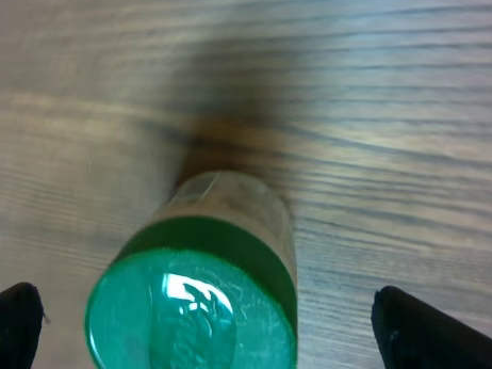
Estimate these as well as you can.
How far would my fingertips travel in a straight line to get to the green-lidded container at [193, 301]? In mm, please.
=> roughly 6 mm
